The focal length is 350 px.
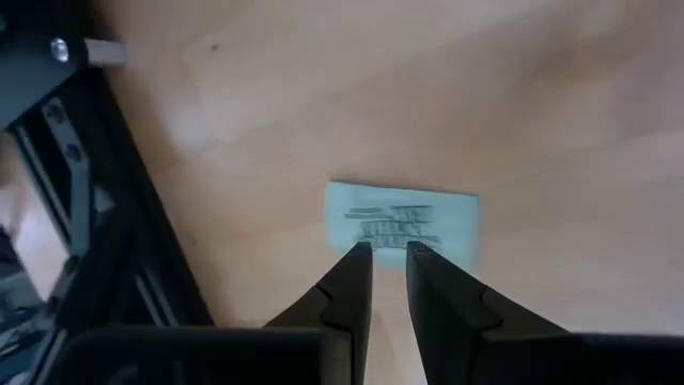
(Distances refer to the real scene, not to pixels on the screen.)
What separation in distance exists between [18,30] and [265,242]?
0.478 ft

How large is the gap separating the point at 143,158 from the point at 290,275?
10.2 centimetres

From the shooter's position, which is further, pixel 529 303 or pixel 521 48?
pixel 529 303

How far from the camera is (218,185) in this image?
0.568ft

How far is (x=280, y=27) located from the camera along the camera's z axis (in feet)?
0.451

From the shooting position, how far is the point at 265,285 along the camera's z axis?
0.595ft

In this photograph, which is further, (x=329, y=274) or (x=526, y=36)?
(x=526, y=36)

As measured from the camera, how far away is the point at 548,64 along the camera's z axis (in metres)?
0.110

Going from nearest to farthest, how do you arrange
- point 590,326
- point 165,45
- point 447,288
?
point 447,288
point 590,326
point 165,45

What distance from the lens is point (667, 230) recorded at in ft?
0.364

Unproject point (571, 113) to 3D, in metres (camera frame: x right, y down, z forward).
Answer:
(0.073, -0.027, 0.111)

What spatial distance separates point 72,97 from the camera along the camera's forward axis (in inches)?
6.31

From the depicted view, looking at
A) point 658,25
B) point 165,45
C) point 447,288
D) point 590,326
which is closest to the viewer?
point 447,288

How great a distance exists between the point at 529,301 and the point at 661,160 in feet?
0.211

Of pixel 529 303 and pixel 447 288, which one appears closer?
pixel 447 288

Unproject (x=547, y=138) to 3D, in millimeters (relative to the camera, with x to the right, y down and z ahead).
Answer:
(68, -20, 116)

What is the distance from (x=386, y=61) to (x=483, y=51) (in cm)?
3.3

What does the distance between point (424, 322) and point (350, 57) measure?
98 millimetres

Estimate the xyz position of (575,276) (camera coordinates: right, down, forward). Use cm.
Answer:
(8.4, 2.9, 12.5)

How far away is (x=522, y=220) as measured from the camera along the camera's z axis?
0.126 metres

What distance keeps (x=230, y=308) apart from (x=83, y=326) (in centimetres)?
6.8

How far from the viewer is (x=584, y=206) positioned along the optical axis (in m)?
0.118

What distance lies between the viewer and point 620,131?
0.108m
